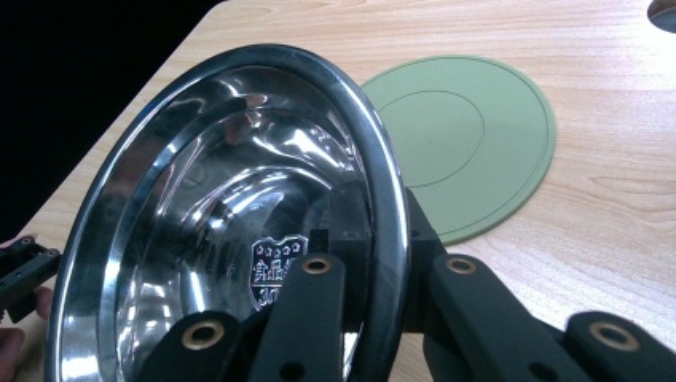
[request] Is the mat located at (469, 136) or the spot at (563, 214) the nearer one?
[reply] the spot at (563, 214)
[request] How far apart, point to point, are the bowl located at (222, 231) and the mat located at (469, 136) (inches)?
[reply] 6.3 inches
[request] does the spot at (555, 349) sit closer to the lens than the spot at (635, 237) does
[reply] yep
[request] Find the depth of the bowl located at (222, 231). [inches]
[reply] 6.9 inches
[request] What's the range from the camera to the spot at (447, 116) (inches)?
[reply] 9.3 inches
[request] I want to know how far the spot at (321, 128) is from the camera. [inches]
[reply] 5.6 inches
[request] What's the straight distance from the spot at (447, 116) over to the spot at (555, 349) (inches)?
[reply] 8.1 inches
